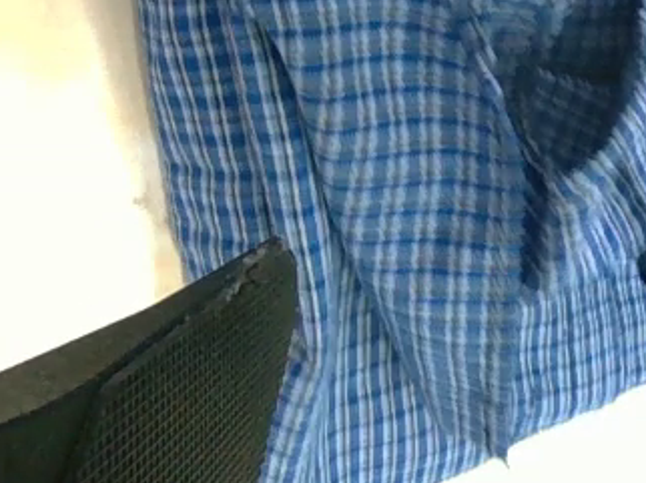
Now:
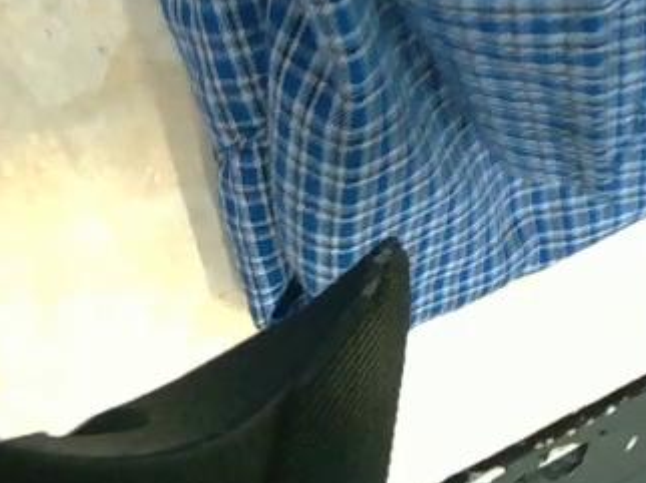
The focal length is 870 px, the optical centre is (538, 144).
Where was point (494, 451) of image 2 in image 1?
out of view
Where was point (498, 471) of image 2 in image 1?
out of view
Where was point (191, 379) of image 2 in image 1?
on the gripper
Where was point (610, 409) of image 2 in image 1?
out of view
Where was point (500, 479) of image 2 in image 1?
out of view
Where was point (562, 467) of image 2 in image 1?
out of view
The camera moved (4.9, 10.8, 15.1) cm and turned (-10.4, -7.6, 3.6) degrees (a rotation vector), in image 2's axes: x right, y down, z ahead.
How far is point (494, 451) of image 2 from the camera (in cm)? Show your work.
In image 1: out of view, so can't triangulate
Depth ≈ 27.8 cm
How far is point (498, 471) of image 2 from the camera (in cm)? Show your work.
In image 1: out of view, so can't triangulate
Depth ≈ 28.2 cm
